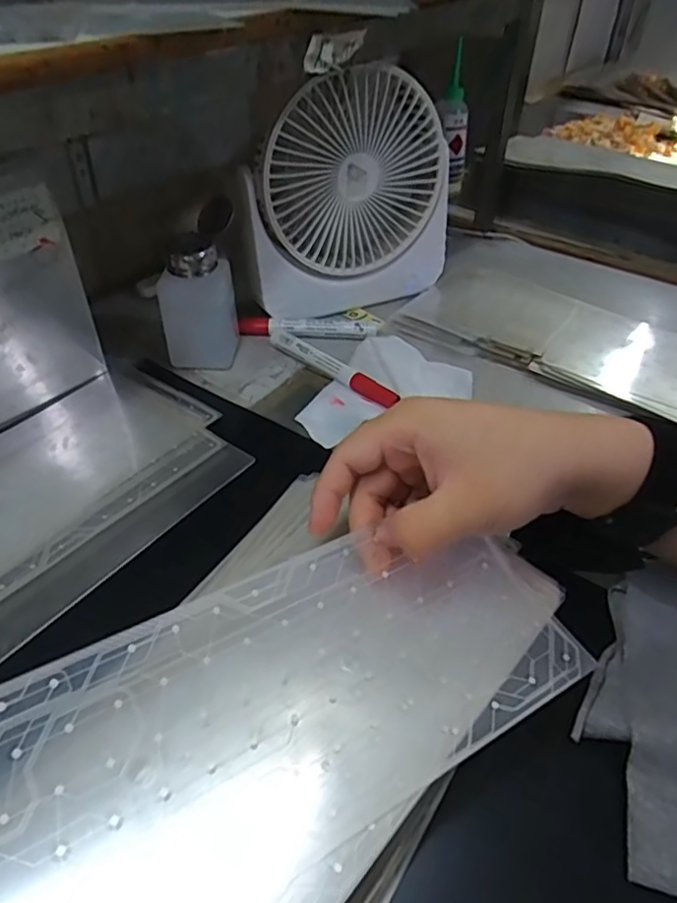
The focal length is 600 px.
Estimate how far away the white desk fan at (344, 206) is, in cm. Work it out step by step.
Opposite edges: (344, 68), (344, 311)
True span ≈ 21.3 cm
Span in the image = 311 - 68 = 243 px
Distance = focal length × true span / span in the image = 600 × 21.3 / 243 = 52.6 cm
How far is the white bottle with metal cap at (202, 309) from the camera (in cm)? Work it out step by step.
Opposite edges: (189, 232), (206, 369)
True span ≈ 11.3 cm
Span in the image = √((206 - 189)² + (369 - 232)²) = 138 px
Distance = focal length × true span / span in the image = 600 × 11.3 / 138 = 49.1 cm
